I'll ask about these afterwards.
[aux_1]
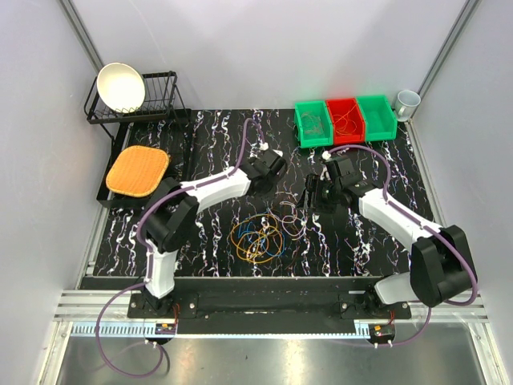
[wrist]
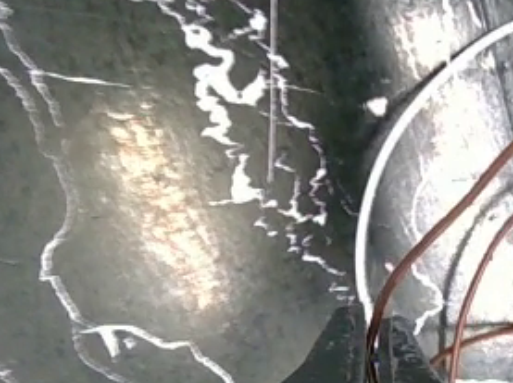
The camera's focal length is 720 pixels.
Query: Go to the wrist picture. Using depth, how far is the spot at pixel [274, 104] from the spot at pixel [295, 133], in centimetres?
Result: 0.8 cm
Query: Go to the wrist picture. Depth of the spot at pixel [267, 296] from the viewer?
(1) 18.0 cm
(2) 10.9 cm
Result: 1
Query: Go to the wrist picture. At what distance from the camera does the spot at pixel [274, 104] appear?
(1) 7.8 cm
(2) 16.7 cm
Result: 2
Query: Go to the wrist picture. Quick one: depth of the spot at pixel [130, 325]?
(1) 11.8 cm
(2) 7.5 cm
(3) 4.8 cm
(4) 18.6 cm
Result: 4
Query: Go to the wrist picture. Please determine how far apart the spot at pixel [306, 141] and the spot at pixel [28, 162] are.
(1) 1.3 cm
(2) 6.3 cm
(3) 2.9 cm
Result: 2
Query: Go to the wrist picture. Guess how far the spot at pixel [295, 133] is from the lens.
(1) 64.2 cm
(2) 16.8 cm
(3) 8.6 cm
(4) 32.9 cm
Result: 2
